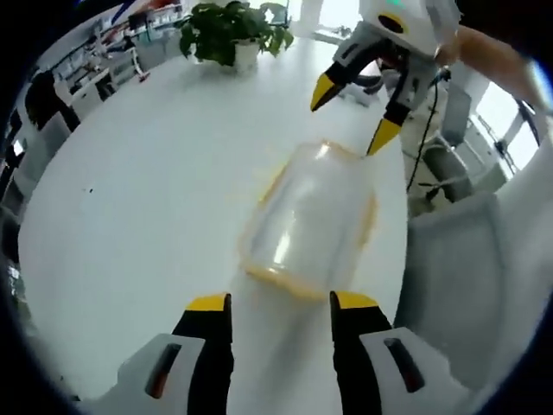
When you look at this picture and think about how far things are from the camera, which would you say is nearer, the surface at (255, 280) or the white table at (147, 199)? The surface at (255, 280).
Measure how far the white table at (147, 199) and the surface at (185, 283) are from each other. 14.9 centimetres.
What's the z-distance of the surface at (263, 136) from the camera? 32.1 centimetres.
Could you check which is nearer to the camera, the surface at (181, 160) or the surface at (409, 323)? The surface at (409, 323).
